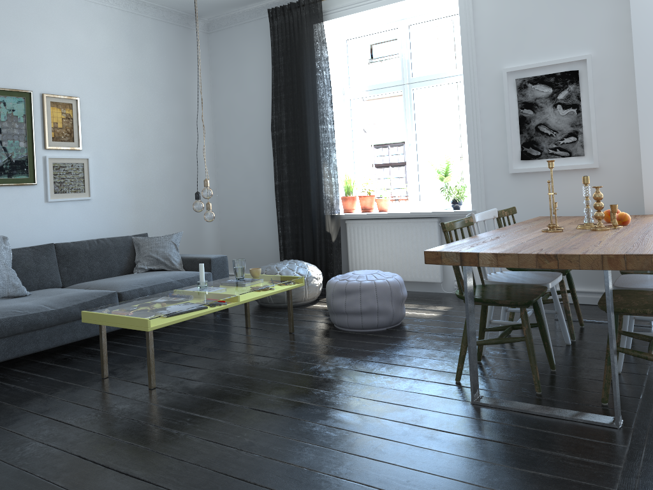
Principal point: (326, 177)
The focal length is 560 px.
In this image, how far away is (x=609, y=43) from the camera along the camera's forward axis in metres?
4.34

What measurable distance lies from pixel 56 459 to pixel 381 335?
2183 mm

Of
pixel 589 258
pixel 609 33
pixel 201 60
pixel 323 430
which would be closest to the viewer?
pixel 589 258

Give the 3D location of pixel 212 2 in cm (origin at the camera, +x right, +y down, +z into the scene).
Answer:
(-122, -188, 601)

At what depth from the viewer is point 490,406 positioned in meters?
2.55

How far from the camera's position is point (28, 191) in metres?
4.84

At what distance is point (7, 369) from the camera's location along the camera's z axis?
3.59m

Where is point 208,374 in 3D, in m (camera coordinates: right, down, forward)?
(-0.68, 1.14, 3.24)

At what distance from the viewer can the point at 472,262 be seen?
248 cm

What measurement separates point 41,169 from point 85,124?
0.62 m

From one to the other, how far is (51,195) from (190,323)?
5.66 feet

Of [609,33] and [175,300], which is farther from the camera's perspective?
[175,300]

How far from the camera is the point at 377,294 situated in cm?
399

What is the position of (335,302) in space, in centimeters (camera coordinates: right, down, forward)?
(6, 90, 409)

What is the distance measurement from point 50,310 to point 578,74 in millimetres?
4253

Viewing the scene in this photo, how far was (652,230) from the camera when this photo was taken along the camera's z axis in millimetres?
2958

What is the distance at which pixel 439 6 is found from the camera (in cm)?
550

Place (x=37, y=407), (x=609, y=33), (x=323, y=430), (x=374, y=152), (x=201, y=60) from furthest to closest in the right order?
(x=201, y=60)
(x=374, y=152)
(x=609, y=33)
(x=37, y=407)
(x=323, y=430)

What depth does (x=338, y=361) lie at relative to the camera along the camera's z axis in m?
3.36

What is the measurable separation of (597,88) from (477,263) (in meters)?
2.64

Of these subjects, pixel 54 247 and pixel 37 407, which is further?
pixel 54 247

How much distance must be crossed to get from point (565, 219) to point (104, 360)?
3.19 metres

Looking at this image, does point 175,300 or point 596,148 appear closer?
point 596,148
